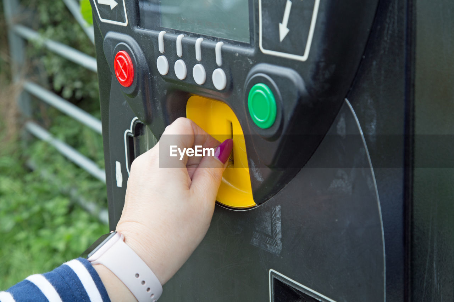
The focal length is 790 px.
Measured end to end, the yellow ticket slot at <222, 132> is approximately 0.09 metres.
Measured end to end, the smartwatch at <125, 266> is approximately 0.06 metres.
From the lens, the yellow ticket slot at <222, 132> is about 0.63 metres away.
